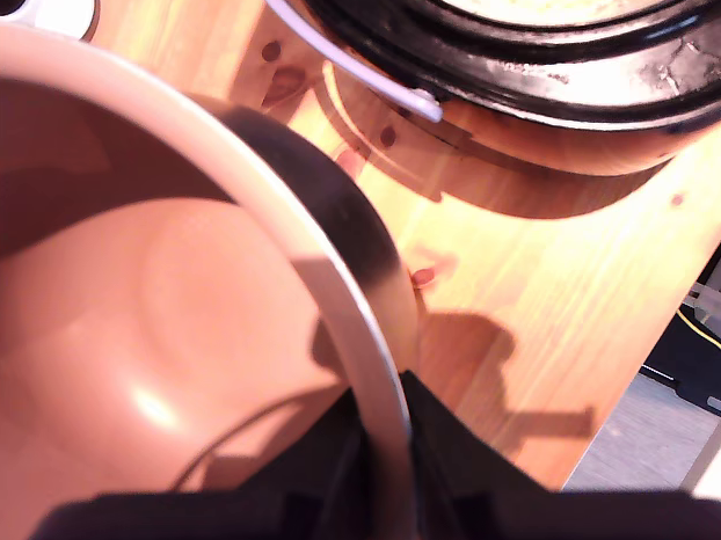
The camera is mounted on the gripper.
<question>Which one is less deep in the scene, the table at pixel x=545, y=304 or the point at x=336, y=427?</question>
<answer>The point at x=336, y=427</answer>
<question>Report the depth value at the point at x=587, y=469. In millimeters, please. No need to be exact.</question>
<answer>Roughly 865 millimetres</answer>
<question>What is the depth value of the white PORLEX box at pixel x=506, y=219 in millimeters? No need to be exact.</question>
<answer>Not in this picture</answer>
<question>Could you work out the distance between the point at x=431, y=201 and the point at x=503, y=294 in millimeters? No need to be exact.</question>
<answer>Roughly 67 millimetres</answer>
